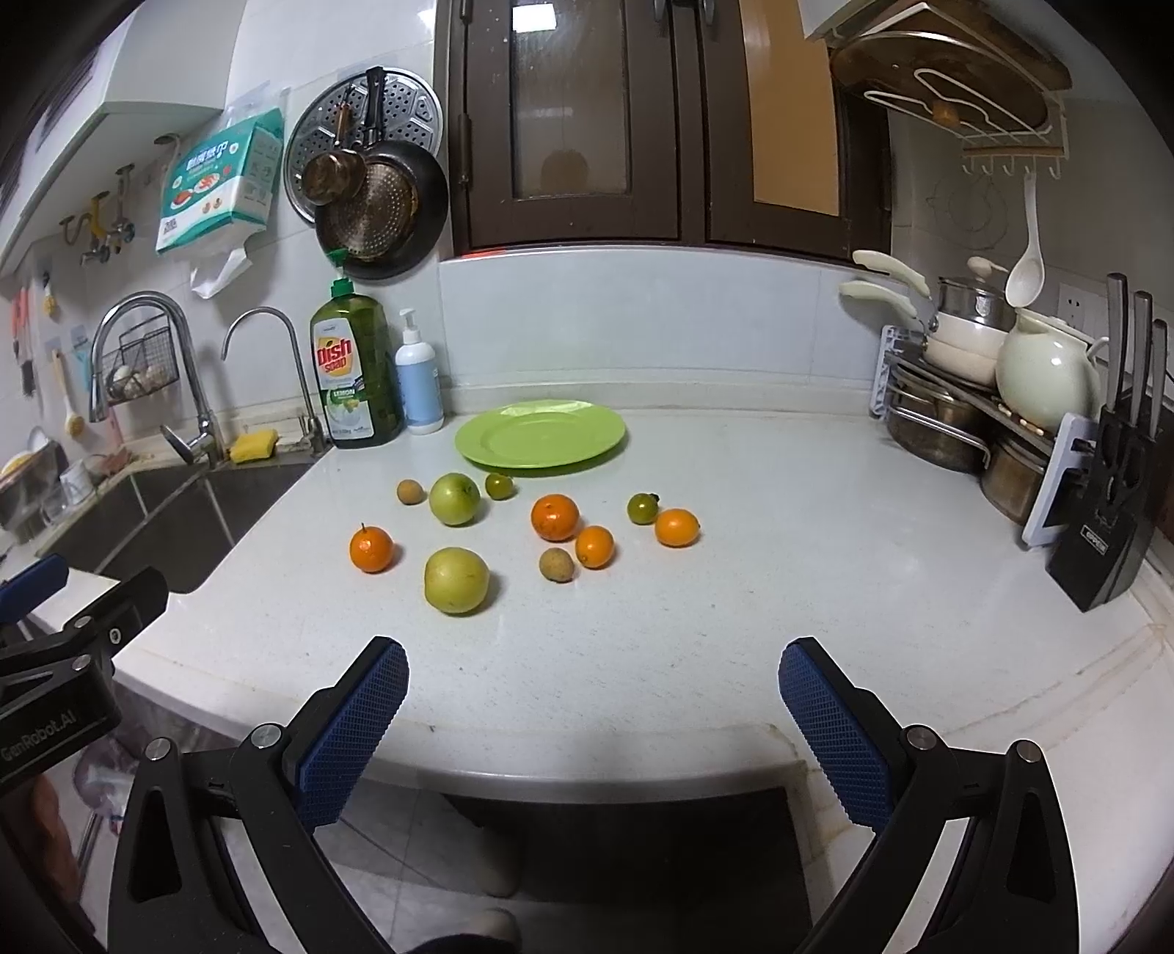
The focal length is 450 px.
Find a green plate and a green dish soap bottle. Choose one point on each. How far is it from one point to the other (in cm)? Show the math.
Green plate: pixel (523, 435), depth ≈ 60.4 cm
Green dish soap bottle: pixel (348, 329), depth ≈ 51.6 cm
Gap in the image plane ≈ 27.6 cm
Depth gap = 60.4 - 51.6 = 8.8 cm
Distance = √(gap in the image plane² + depth gap²) = √(27.6² + 8.8²) = 29.0 cm
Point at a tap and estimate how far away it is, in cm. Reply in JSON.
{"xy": [205, 445], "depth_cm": 60.7}
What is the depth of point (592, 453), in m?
0.519
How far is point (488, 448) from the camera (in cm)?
56.3
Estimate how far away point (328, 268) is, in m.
0.572
